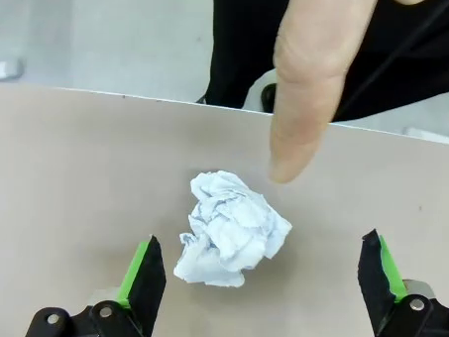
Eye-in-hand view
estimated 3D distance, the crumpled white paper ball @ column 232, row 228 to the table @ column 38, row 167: 4.4 inches
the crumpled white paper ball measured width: 1.9 inches
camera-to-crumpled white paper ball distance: 6.2 inches
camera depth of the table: 6.9 inches
